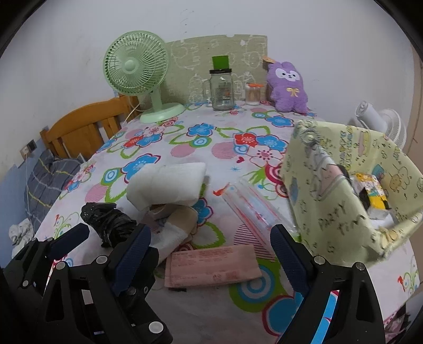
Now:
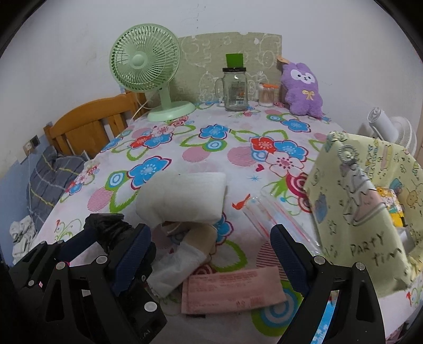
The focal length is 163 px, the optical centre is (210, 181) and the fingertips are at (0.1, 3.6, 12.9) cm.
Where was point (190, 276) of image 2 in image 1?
[173, 253]
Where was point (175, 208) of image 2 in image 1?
[159, 192]
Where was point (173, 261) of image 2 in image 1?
[158, 240]
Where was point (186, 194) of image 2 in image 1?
[168, 180]
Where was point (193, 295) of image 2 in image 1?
[175, 270]
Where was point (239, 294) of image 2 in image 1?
[216, 268]
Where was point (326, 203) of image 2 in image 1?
[297, 185]
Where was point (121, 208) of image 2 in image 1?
[115, 199]
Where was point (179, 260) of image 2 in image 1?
[163, 239]
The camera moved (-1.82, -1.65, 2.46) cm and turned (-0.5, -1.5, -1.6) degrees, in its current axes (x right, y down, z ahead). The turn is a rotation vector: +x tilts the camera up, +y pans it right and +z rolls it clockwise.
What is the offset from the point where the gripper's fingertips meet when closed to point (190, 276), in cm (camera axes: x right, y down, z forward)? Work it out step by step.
In image 1: (173, 253)
Lens distortion: too large to triangulate
Depth ≈ 13.4 cm
Right of the camera ≈ -1.8 cm
Down from the camera ≈ 8.9 cm
From the fingertips = (right, down, depth) - fingertips = (-1.8, 8.9, 13.4) - (0.1, 3.6, 12.9) = (-1.9, 5.3, 0.5) cm
Between the fingers? no
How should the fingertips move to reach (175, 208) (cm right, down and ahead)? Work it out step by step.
In image 1: (159, 192)
Lens distortion: small
Corrected for the turn = (159, 192) rotated by (0.5, 1.5, 1.6) degrees = (163, 189)
Shift in y = 189 - 208 = -19 px
Pixels from centre = 189 - 181 = 8 px
Depth = (focal length × move down - pixels from centre × move ahead) / shift = (163 × (-1.65) - 8 × 2.46) / (-19) = (-268.95 - 19.68) / (-19) = -288.63 / (-19) = 15.2 cm
Right of the camera = (x - centre x) × depth / focal length = (175 - 210) × 15.2 / 163 = -3.3 cm
Down from the camera = (y - centre y) × depth / focal length = (208 - 181) × 15.2 / 163 = 2.5 cm
From the fingertips = (right, down, depth) - fingertips = (-3.3, 2.5, 15.2) - (0.1, 3.6, 12.9) = (-3.4, -1.1, 2.3) cm
Between the fingers? no
